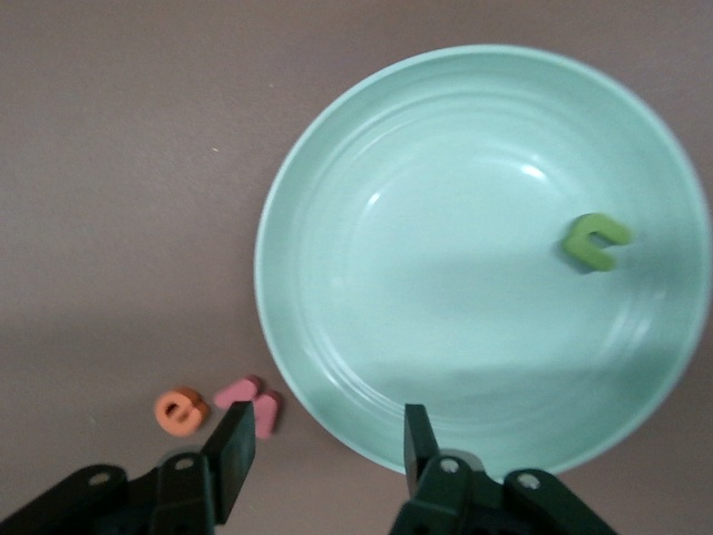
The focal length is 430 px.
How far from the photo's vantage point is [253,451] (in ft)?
0.524

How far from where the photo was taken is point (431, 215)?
20.9 cm

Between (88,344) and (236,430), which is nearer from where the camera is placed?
(236,430)

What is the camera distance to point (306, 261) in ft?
0.698

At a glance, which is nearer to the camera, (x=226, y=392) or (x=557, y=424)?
(x=557, y=424)

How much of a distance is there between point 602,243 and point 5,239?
320 millimetres

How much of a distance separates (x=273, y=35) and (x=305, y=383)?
0.173m

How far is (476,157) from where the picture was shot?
20.2 cm

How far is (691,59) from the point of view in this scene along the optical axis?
19.3 centimetres

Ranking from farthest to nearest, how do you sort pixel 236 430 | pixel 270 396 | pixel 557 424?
pixel 270 396, pixel 557 424, pixel 236 430

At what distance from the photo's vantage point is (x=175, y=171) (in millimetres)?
228

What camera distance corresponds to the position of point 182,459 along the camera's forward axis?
0.115 metres

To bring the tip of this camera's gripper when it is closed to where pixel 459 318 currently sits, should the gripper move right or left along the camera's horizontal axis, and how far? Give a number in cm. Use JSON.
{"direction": "right", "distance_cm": 6.1}

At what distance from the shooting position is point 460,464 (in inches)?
4.45

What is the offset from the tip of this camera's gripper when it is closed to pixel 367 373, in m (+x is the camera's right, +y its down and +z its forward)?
(0.015, -0.006, 0.059)

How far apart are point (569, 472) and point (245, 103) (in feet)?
0.837

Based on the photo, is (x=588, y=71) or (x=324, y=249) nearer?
(x=588, y=71)

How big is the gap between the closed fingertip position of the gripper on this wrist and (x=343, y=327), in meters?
0.064

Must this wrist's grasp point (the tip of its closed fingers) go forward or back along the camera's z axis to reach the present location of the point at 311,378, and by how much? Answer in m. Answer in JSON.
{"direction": "forward", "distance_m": 0.049}

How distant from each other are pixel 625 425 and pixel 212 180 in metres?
0.232

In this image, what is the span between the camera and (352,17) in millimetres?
207

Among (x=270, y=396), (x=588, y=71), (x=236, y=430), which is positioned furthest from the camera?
(x=270, y=396)

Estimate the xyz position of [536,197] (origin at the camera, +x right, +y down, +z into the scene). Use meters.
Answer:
(0.083, -0.033, 0.202)

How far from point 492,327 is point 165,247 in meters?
0.178

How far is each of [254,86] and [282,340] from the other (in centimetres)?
12.8

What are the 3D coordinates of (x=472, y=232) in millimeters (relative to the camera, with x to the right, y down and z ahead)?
(55, -18, 208)

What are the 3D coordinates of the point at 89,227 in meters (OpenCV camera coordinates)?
(-0.150, -0.023, 0.238)
